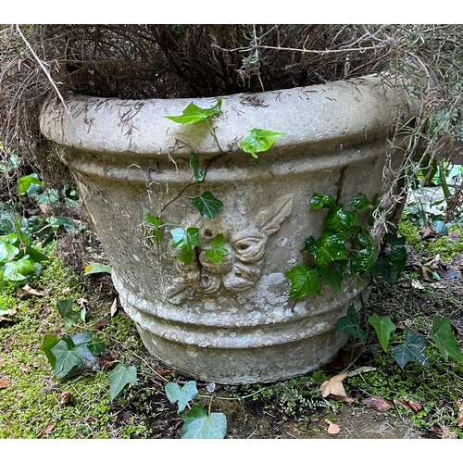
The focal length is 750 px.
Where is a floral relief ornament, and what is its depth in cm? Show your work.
Location: (236, 256)
Edges: (168, 300), (292, 202)
Size in pixels = √((292 - 168)² + (300 - 202)²) = 158 px
Physical size ≈ 23.1 cm
Distance from the camera = focal length · physical size / size in pixels = 750 · 23.1 / 158 = 109.7 cm
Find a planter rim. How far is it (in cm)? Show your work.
Location: (231, 121)
Edges: (43, 130), (418, 105)
Size in pixels = √((418 - 43)² + (130 - 105)²) = 376 px
Physical size ≈ 51.9 cm
Distance from the camera = focal length · physical size / size in pixels = 750 · 51.9 / 376 = 103.5 cm
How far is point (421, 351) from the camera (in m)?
1.227
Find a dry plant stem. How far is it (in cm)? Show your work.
Location: (43, 69)
Edges: (16, 25), (70, 115)
Size in pixels = √((70 - 16)² + (115 - 25)²) = 105 px
Physical size ≈ 14.0 cm
Distance from the camera = focal length · physical size / size in pixels = 750 · 14.0 / 105 = 100.0 cm
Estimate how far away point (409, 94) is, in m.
1.085
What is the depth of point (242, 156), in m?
1.024
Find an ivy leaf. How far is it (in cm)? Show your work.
Location: (195, 114)
Edges: (167, 118), (221, 106)
Size in pixels = √((221 - 167)² + (118 - 106)²) = 55 px
Physical size ≈ 7.4 cm
Distance from the camera = focal length · physical size / size in pixels = 750 · 7.4 / 55 = 100.9 cm
